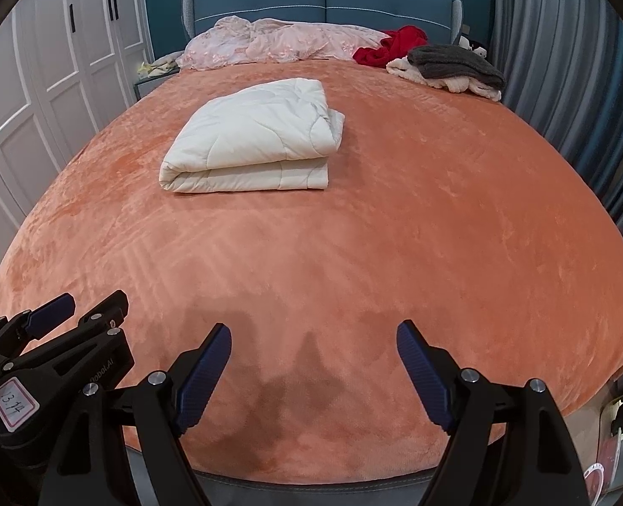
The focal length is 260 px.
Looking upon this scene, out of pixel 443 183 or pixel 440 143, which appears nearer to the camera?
pixel 443 183

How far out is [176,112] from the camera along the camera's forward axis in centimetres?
62.5

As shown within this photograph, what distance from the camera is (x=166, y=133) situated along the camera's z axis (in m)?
0.53

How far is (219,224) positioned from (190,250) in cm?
5.2

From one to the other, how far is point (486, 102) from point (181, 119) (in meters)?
1.21

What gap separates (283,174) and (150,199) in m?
0.23

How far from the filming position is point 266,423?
18.1cm

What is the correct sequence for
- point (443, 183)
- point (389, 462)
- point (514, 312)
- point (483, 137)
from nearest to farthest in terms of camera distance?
1. point (389, 462)
2. point (514, 312)
3. point (443, 183)
4. point (483, 137)

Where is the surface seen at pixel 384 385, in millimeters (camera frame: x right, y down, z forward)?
(64, 116, 200)

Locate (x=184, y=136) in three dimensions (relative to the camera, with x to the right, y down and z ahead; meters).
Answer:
(-0.196, -0.179, 0.335)

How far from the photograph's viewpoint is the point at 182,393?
0.07 meters

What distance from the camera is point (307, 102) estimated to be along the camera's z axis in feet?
1.13

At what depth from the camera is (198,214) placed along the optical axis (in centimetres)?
33.6

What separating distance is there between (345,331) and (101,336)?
7.87 inches

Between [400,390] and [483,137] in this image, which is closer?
[400,390]

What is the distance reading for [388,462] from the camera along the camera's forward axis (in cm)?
15.8

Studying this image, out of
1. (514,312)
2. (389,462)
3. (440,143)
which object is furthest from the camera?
(440,143)

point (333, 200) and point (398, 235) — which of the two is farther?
point (333, 200)

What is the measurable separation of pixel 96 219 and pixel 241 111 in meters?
0.31

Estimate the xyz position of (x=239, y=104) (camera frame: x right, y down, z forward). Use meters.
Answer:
(-0.113, -0.233, 0.347)

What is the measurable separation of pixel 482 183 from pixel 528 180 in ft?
0.62

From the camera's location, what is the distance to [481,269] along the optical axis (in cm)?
27.2

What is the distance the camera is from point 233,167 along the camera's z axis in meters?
0.34
